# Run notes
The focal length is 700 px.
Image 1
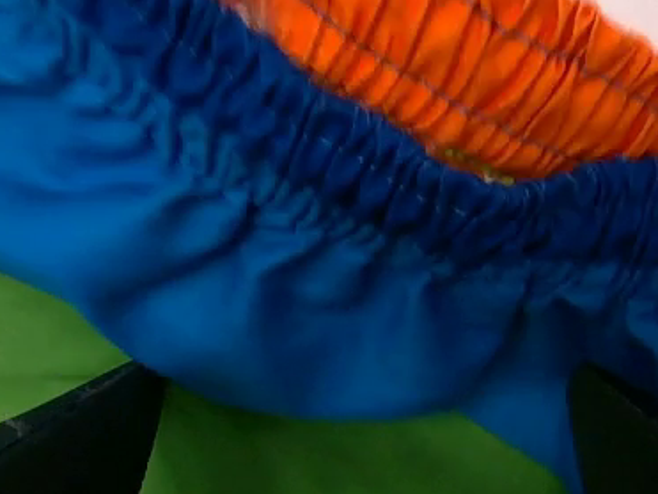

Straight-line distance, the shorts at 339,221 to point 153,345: 4 cm.
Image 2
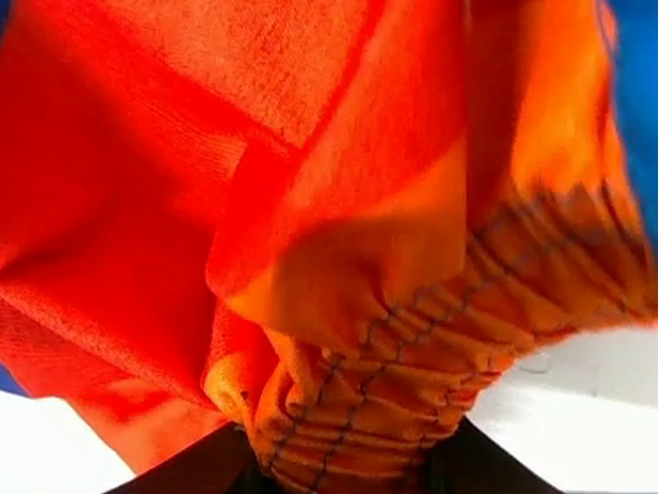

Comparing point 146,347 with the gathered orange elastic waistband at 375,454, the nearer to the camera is the gathered orange elastic waistband at 375,454.
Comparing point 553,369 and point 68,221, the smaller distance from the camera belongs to point 553,369.
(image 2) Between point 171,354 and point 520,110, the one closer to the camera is point 520,110.
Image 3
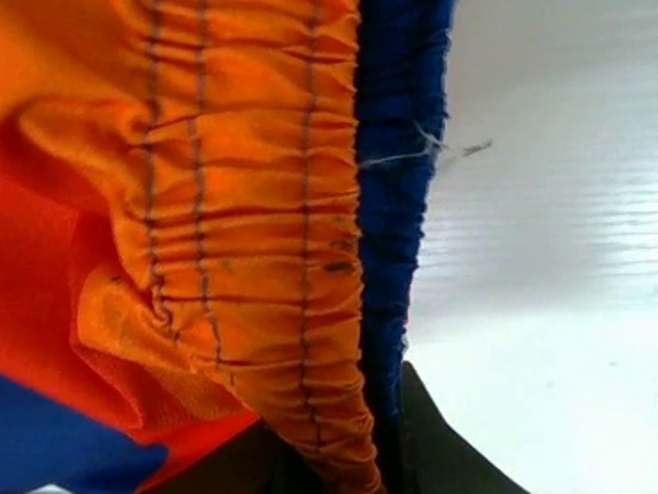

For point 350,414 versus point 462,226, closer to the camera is point 350,414.
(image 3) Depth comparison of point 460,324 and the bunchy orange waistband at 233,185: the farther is point 460,324.
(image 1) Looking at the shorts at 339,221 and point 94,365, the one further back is point 94,365.
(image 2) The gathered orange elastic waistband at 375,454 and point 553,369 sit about 5 cm from each other.
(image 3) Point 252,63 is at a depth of 10 cm.
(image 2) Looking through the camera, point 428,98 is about 10 cm away.
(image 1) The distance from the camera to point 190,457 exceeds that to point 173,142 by 3 cm.
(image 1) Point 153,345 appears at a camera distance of 13 cm.
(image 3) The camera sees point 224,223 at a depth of 10 cm.
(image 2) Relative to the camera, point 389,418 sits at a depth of 10 cm.
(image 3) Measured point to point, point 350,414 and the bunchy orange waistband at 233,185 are 4 cm apart.
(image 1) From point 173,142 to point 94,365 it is 6 cm.
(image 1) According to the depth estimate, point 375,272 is 13 cm from the camera.
